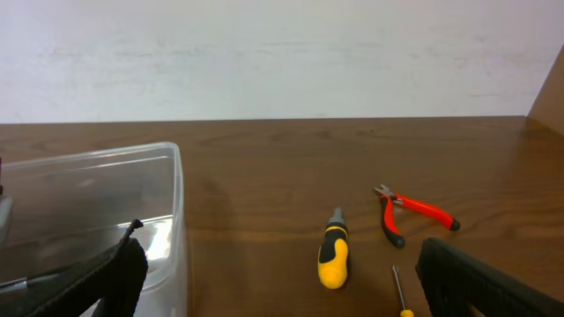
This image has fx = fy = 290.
The separation between the fingertips and the yellow-handled screwdriver at 333,249 measures 0.193 metres.
